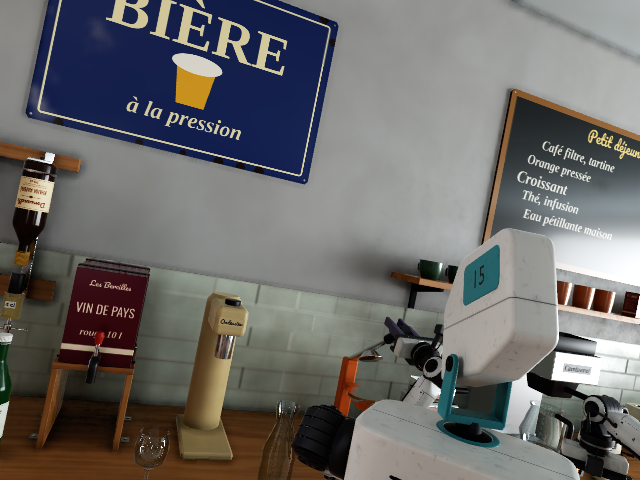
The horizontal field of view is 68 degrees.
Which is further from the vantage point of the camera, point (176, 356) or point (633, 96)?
point (633, 96)

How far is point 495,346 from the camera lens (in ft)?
2.186

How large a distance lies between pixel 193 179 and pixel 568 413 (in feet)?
6.454

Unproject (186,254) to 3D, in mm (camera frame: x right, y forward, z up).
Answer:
(-448, 1580, -49)

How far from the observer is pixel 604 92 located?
216.2cm

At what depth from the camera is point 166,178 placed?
1546mm

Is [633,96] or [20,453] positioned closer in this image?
[20,453]

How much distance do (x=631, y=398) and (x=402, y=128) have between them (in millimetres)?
1786

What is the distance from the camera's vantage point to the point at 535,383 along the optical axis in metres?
1.688

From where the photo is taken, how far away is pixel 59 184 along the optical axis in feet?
4.735

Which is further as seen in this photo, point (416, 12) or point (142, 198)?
point (416, 12)

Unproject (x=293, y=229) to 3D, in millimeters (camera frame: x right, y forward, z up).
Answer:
(-96, 1700, 38)

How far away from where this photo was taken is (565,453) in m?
1.078

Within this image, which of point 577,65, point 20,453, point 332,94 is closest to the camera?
point 20,453

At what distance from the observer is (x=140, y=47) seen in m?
1.494

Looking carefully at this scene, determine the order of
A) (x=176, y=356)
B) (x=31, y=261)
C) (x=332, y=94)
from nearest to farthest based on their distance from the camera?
(x=31, y=261)
(x=176, y=356)
(x=332, y=94)

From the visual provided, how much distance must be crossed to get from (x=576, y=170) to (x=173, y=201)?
1.737 metres

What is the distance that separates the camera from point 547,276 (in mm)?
669

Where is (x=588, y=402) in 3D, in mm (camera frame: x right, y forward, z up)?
(612, 1075, -371)

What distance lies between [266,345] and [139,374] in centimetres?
42.9

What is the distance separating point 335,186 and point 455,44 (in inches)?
30.36

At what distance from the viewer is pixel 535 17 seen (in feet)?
6.593

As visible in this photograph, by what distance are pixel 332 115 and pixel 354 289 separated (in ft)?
2.145
